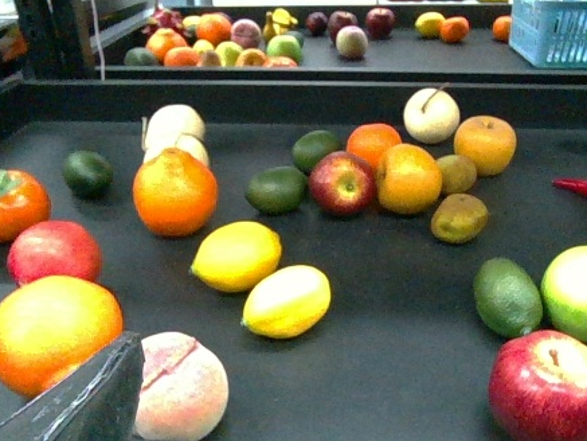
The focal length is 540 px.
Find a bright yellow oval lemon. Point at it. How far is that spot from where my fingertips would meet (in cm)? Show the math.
Where the fingertips would meet: pixel (367, 353), depth ≈ 10.0 cm
Bright yellow oval lemon: pixel (237, 256), depth ≈ 52.5 cm
Ahead = object depth − fingertip depth = 52.5 − 10.0 = 42.5 cm
Right of the fingertips ≈ -9.4 cm
Down from the fingertips ≈ 0.0 cm
Distance = √(ahead² + right² + down²) = √(42.5² + (-9.4)² + 0.0²) = 43.5 cm
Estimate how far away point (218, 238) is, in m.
0.539
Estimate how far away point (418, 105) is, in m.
0.844
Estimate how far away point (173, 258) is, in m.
0.597
